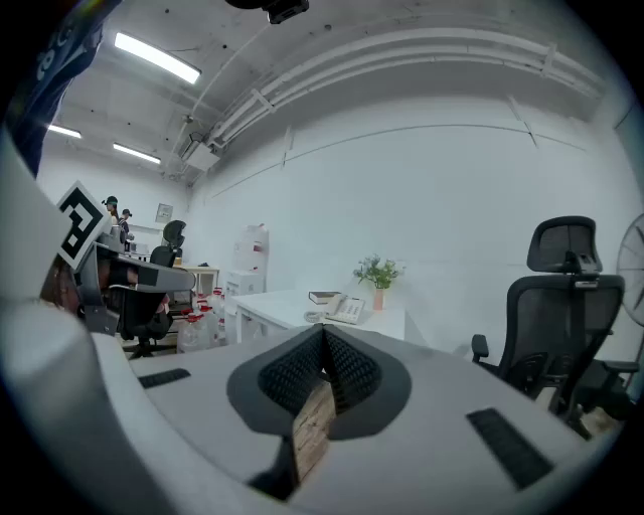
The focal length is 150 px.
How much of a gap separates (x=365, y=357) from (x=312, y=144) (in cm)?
180.7

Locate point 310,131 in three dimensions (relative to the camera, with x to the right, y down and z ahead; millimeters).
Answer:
(-105, -1391, 1461)

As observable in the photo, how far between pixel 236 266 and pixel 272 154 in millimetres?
1496

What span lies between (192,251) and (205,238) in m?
0.950

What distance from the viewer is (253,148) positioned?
208.1 cm

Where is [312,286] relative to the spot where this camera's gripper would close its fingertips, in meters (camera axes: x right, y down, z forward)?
(-0.052, 0.218, 1.111)

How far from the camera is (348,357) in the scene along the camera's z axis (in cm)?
7.6

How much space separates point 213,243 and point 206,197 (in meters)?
1.431

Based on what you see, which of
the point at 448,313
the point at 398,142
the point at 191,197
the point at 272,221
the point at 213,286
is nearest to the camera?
the point at 448,313

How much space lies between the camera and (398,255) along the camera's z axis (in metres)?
0.904

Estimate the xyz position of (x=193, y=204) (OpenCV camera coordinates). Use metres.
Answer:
(-3.602, -1.381, 3.504)

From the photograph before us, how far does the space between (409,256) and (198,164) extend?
405.0 cm

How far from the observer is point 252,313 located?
0.698m

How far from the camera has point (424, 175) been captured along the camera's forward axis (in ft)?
2.791

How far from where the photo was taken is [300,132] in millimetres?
1549

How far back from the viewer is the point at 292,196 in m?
1.457

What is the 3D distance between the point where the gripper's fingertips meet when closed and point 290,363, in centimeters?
3.8

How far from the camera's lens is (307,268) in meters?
1.264

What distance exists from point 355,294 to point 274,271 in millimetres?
838

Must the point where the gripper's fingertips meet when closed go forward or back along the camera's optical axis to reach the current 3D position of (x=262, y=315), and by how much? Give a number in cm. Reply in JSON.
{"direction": "forward", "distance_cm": 53.8}

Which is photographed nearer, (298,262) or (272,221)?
(298,262)

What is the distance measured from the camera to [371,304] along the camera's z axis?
3.083 feet

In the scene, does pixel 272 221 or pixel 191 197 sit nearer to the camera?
pixel 272 221

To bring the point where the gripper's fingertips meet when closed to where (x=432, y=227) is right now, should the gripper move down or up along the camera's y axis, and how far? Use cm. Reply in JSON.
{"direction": "up", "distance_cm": 20.9}

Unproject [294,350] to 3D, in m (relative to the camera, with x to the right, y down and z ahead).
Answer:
(-0.014, 0.053, 0.074)

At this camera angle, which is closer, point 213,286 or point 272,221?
point 272,221

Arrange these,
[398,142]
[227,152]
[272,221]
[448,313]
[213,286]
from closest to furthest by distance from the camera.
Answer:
[448,313] < [398,142] < [272,221] < [213,286] < [227,152]
